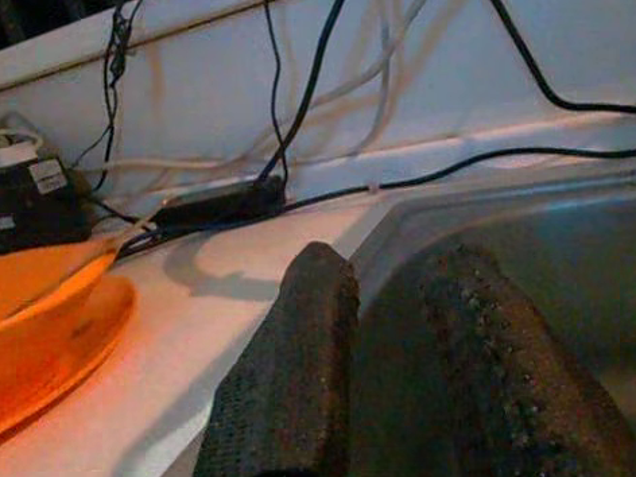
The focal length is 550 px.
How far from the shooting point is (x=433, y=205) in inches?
16.95

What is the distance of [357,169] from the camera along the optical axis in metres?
0.530

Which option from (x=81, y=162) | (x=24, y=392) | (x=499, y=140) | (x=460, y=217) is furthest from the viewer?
(x=81, y=162)

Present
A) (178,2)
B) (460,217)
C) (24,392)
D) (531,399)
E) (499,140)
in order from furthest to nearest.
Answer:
(178,2), (499,140), (460,217), (24,392), (531,399)

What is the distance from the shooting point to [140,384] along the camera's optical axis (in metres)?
0.288

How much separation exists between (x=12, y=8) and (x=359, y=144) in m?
0.472

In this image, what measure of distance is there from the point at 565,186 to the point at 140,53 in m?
0.449

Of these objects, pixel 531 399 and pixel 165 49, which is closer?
pixel 531 399

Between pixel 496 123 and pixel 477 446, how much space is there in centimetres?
44.3

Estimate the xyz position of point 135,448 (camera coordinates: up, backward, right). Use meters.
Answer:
(-0.087, -0.231, -0.076)

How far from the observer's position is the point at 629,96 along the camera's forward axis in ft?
1.326

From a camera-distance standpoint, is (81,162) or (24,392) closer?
(24,392)

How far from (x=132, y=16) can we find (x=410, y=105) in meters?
0.287

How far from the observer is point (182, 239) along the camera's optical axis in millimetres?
552

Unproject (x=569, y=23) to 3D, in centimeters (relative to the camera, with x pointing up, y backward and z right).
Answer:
(16.8, -39.9, 19.6)

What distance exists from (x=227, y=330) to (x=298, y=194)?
0.848ft

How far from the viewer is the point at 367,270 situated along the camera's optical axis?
1.147 feet

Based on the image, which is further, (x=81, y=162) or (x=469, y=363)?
(x=81, y=162)

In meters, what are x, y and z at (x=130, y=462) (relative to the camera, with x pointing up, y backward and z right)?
(-0.090, -0.222, -0.075)

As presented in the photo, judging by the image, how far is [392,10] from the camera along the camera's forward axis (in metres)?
0.450

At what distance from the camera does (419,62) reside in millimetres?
465

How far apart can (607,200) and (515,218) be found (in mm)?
65

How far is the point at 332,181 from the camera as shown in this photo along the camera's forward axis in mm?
544
